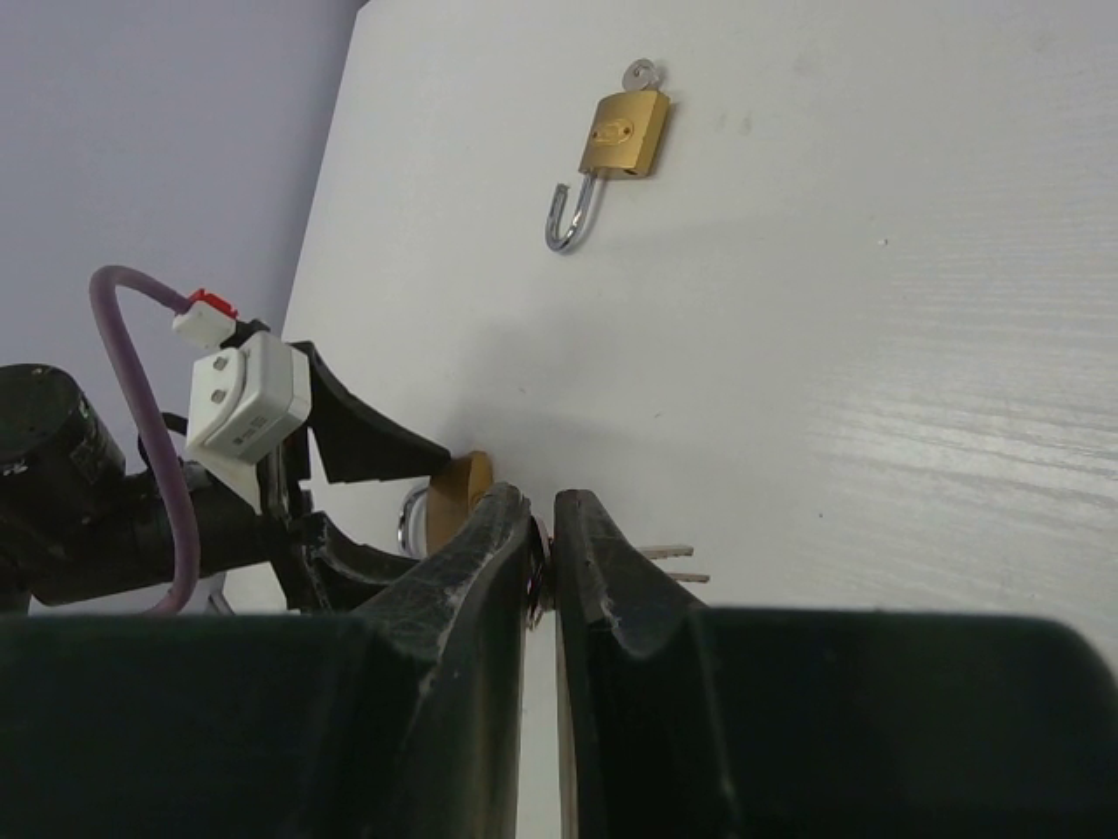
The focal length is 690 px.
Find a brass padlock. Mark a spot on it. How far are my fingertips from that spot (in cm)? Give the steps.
Where the fingertips would meet: at (543, 500), depth ~ 14.9 cm
Brass padlock: at (622, 140), depth ~ 34.2 cm
Forward = object depth - fingertip depth = 34.2 - 14.9 = 19.3 cm
Right of the fingertips ~ 3.7 cm
Down from the fingertips ~ -15.5 cm
Distance = sqrt(forward**2 + right**2 + down**2) = sqrt(19.3**2 + 3.7**2 + (-15.5)**2) = 25.0 cm
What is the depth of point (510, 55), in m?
0.48
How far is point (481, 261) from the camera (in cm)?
46.0
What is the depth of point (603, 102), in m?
0.36
